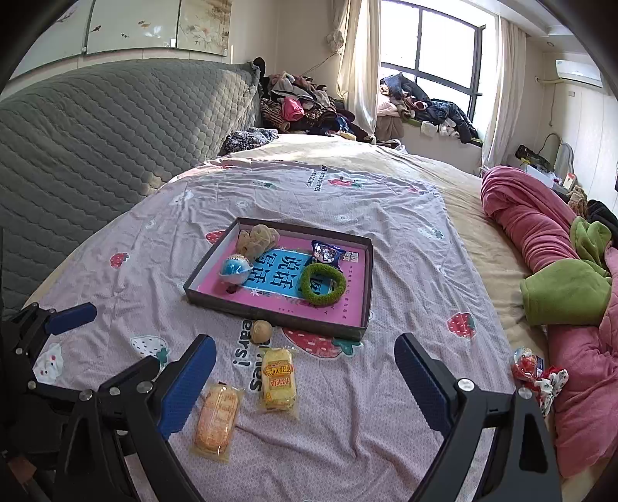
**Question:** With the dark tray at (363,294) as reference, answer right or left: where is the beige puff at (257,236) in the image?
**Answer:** left

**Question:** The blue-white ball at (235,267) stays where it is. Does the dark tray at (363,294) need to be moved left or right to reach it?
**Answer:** left

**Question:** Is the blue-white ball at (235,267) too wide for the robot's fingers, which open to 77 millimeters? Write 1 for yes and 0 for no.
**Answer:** 0

